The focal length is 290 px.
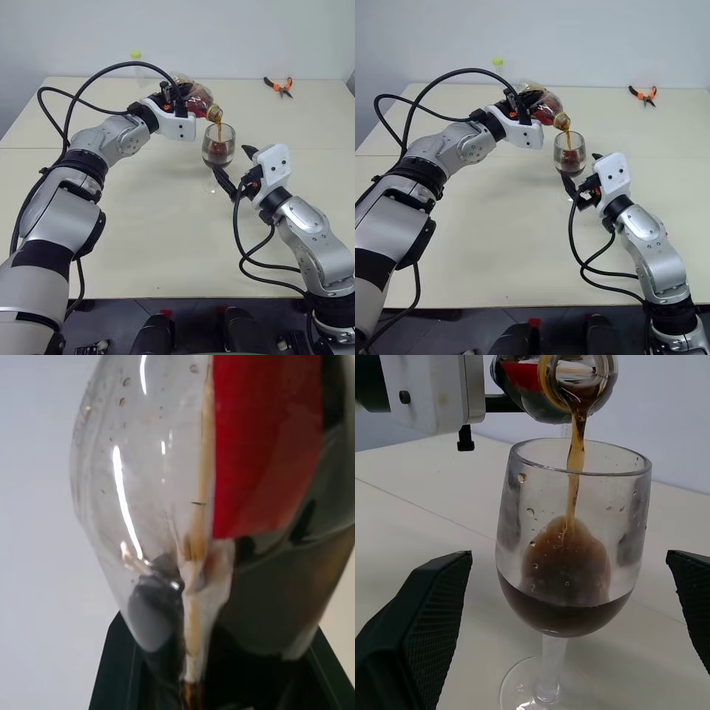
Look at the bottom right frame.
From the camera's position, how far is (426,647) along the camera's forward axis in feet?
0.214

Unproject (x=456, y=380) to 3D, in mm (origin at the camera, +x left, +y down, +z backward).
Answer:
(31, -62, -120)

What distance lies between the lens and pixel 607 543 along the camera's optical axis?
0.415 ft

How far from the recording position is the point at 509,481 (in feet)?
0.433

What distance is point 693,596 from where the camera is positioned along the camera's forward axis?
84mm

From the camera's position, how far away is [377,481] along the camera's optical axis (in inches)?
21.46

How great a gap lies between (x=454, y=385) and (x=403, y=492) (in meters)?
0.439

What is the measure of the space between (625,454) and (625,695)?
0.595ft

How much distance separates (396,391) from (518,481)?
6.8cm

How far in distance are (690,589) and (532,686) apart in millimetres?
181

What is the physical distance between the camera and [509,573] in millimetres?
141

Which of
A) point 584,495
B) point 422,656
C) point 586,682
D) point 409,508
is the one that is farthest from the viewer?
point 409,508

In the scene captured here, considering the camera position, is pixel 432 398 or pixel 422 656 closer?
pixel 422 656

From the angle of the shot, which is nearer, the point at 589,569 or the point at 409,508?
the point at 589,569

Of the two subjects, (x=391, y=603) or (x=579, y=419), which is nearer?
(x=391, y=603)

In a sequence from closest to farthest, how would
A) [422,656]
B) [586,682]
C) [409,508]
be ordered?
[422,656], [586,682], [409,508]

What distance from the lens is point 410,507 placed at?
467 mm

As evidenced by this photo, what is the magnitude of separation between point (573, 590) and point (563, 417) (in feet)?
0.279

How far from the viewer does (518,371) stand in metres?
0.142

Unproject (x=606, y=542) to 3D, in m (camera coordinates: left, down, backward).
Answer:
(-0.032, 0.004, -0.126)

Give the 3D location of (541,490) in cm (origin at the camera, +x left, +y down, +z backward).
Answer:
(-0.4, -1.7, -12.0)

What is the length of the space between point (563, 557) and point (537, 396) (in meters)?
0.081

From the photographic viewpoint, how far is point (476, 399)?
0.130 m
